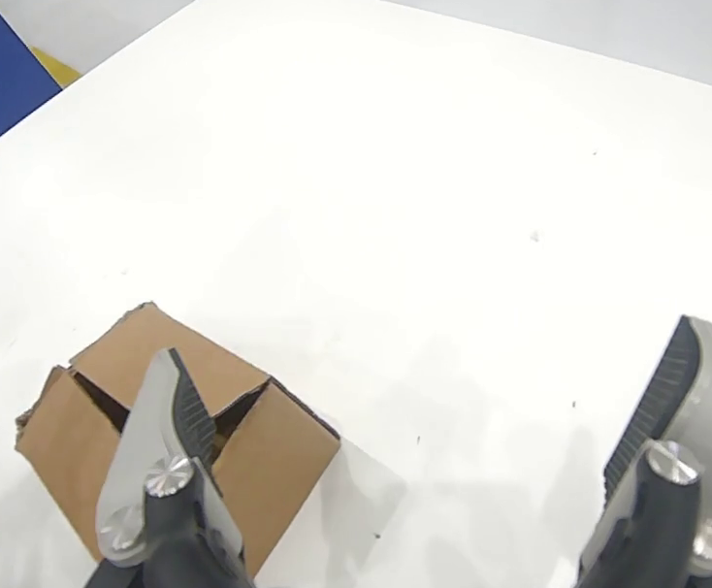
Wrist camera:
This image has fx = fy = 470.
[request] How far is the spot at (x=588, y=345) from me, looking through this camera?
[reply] 228mm.
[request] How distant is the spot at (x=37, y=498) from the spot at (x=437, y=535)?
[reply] 221mm.
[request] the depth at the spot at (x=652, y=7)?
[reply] 1465mm.
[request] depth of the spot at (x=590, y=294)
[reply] 244mm.
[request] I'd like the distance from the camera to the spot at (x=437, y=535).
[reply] 198mm.
